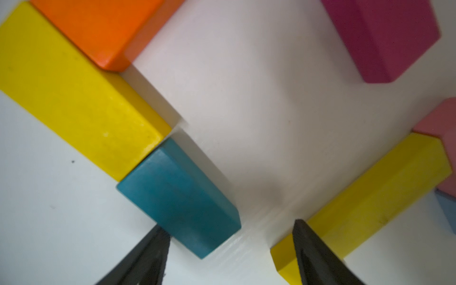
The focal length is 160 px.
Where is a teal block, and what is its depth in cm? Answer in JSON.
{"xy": [178, 197], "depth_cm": 7.8}
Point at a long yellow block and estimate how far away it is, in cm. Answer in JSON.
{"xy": [370, 197], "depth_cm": 9.7}
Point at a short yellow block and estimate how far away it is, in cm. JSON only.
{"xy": [79, 98], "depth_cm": 6.2}
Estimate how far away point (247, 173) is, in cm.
9.6
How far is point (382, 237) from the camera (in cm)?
13.0
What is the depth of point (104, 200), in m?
0.09
